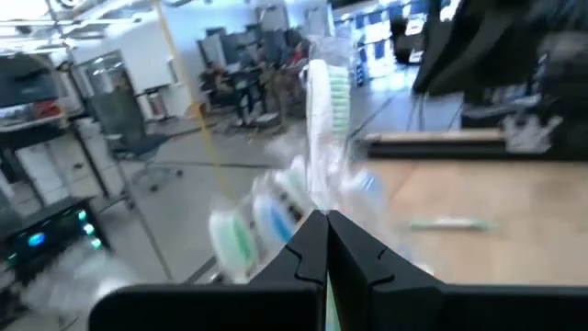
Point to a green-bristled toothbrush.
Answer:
(322, 130)

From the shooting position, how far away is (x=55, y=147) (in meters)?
2.542

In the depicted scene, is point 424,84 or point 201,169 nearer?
point 424,84

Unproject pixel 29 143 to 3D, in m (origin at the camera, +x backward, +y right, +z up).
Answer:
(-2.288, -2.071, 0.190)

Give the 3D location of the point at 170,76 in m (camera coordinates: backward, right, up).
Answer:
(-4.848, -2.061, 1.497)

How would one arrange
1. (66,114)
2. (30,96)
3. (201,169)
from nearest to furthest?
(30,96)
(66,114)
(201,169)

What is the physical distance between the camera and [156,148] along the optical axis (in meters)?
3.161

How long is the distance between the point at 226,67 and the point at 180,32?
1122 mm

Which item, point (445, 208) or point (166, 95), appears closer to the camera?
point (445, 208)

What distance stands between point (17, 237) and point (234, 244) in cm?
219.5

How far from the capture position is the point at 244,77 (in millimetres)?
4604

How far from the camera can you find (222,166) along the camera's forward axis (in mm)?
3438

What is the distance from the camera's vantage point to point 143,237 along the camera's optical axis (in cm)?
226.1

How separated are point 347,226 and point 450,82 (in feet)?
0.604

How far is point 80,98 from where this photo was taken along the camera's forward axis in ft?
7.912

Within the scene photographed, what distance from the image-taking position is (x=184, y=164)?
12.680ft

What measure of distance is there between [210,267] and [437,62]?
5.841 feet

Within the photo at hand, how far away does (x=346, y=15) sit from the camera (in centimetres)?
508.3
